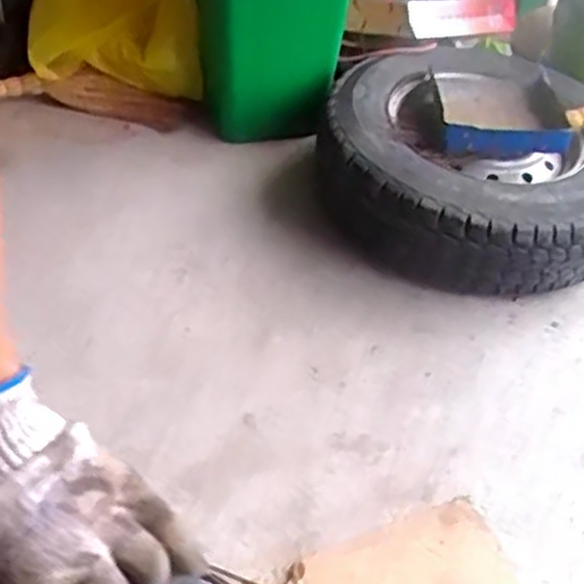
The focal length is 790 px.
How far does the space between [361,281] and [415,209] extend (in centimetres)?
18.2

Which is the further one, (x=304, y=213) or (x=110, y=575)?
(x=304, y=213)

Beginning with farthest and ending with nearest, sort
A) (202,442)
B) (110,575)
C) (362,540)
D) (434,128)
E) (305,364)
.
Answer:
(434,128) → (305,364) → (202,442) → (362,540) → (110,575)

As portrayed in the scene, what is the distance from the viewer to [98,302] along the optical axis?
4.440 ft

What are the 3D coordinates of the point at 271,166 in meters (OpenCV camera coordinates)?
(-0.042, -0.264, 1.687)

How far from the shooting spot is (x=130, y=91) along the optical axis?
5.531 feet

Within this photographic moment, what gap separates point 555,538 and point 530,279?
47.0 centimetres

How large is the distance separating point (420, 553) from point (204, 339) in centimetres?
48.3

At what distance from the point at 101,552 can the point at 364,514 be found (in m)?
0.724

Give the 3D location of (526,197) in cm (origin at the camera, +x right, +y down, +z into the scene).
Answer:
(39.7, -15.9, 133.7)

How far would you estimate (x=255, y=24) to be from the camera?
1548 millimetres

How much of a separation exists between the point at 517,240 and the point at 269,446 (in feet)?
1.737

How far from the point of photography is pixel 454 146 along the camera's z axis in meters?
1.428

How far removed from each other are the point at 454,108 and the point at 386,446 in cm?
67.2

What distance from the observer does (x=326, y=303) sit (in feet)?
4.491

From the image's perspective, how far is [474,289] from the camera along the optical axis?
1.374m

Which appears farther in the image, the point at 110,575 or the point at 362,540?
the point at 362,540

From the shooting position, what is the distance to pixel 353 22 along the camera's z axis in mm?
1825

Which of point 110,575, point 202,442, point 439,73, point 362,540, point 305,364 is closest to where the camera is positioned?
point 110,575

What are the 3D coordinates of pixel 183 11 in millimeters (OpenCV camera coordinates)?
(-218, -563, 1641)

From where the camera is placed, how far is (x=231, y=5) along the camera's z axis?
4.943 ft

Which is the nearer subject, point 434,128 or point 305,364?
point 305,364

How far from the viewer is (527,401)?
1219 mm
